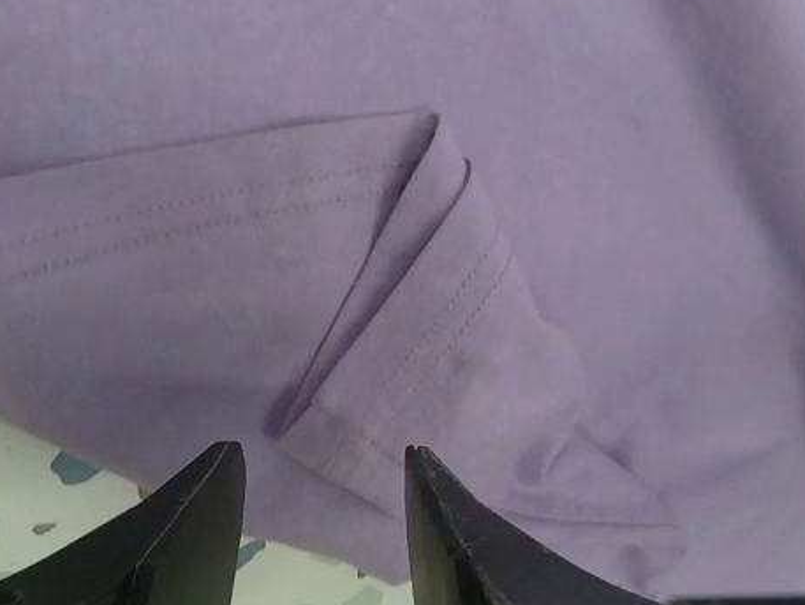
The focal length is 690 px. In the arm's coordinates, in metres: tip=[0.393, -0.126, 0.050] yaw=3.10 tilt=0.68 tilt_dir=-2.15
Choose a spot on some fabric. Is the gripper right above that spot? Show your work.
Fabric: at (613, 281)
Going straight down, the gripper lands at: (271, 398)
Offset right in the image: about 0.114 m
Offset up in the image: about 0.024 m
Image right, in the arm's axes = (cos(yaw), sin(yaw)) = (cos(3.10), sin(3.10)) = (-0.999, 0.042)
Image up, in the arm's axes = (-sin(yaw), cos(yaw)) = (-0.042, -0.999)
Move = offset right * image right + offset up * image up = 0.114 * (-0.999, 0.042) + 0.024 * (-0.042, -0.999) = (-0.115, -0.019) m
New position = tip + move = (0.393, -0.126) + (-0.115, -0.019) = (0.278, -0.145) m
Length of the move = sqrt((-0.115)^2 + (-0.019)^2) = 0.117 m
Lined up (within 0.02 m)? 0.117 >= 0.02, so no
